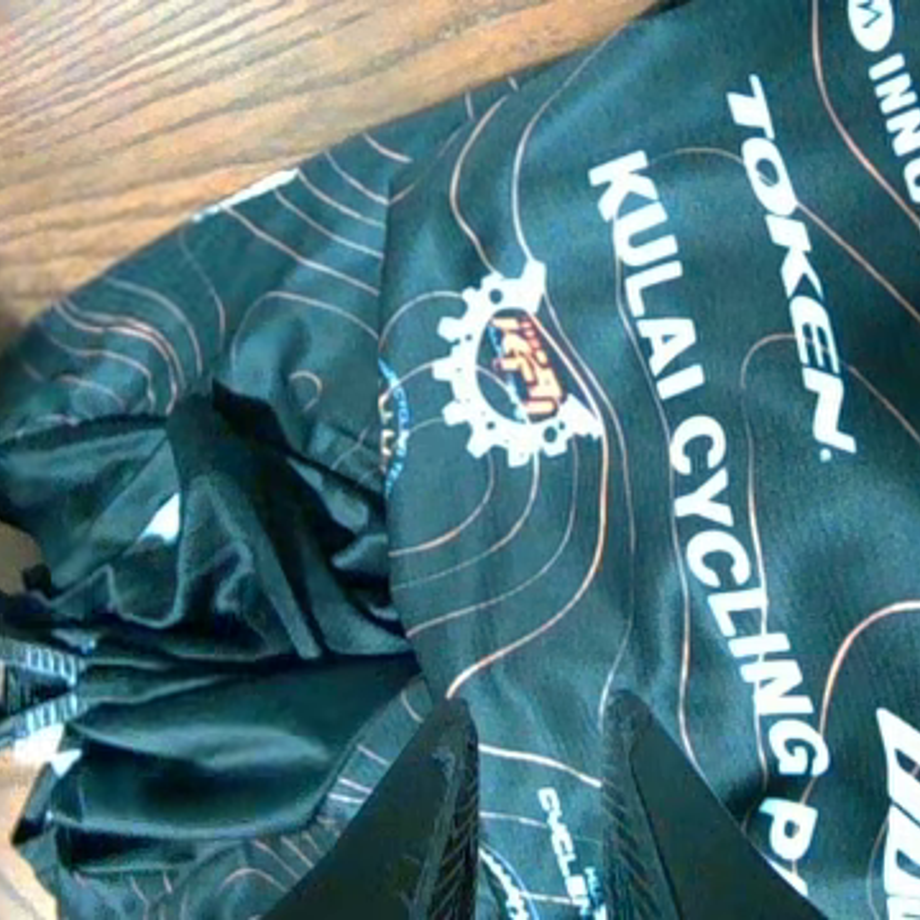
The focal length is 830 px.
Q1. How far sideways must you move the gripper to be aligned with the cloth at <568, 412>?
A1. That's 0.007m to the right.

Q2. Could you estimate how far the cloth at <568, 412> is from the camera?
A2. The cloth at <568, 412> sits about 0.188m away.

